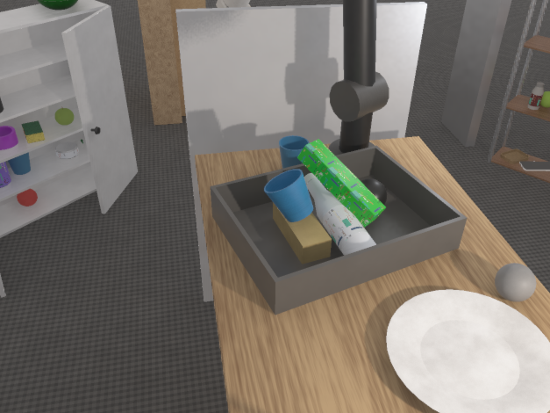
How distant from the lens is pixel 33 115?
2108 millimetres

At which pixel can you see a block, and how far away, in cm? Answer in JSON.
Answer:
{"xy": [304, 236], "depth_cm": 99.1}

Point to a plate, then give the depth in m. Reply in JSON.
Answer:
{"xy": [474, 358], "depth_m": 0.821}

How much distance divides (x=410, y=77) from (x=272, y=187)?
2.028 feet

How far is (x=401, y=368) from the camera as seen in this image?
789mm

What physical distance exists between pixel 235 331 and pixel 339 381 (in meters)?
0.186

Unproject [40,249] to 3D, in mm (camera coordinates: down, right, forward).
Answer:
(153, -840, 1962)

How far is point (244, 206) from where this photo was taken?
1126 millimetres

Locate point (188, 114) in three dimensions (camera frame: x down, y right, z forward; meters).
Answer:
(-0.232, -0.219, 1.362)

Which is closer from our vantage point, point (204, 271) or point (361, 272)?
point (361, 272)

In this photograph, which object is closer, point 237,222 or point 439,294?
point 439,294

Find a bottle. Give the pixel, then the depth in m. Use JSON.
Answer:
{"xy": [338, 219], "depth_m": 0.993}

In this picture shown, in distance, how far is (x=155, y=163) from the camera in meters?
2.446

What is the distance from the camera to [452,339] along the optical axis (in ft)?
2.788

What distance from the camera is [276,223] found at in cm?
108.8

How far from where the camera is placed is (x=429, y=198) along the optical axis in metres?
1.070

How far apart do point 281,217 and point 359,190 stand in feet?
0.535

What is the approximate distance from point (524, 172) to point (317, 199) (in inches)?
67.91

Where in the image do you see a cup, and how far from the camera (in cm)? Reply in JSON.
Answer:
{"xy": [290, 155], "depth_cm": 119.7}

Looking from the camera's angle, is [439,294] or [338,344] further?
[439,294]

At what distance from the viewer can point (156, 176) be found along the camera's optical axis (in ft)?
7.735
